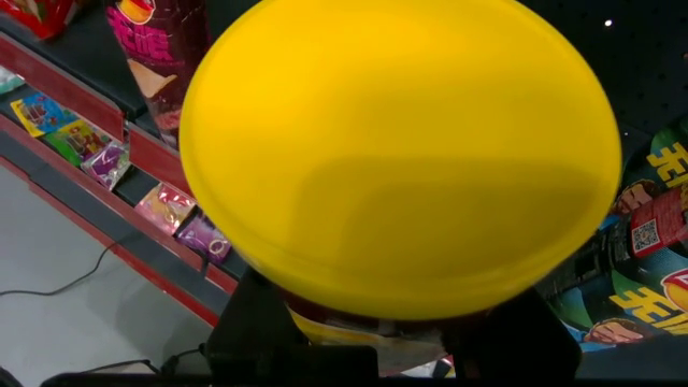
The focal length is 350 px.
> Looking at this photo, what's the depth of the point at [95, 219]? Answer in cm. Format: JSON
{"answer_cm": 112}
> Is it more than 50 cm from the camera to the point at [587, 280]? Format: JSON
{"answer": false}
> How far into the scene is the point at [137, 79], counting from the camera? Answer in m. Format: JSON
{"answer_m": 0.30}
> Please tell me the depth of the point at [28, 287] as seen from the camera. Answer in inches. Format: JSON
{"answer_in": 43}
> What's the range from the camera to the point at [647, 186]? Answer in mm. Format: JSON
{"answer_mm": 286}
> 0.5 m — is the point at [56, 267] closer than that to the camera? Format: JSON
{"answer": false}
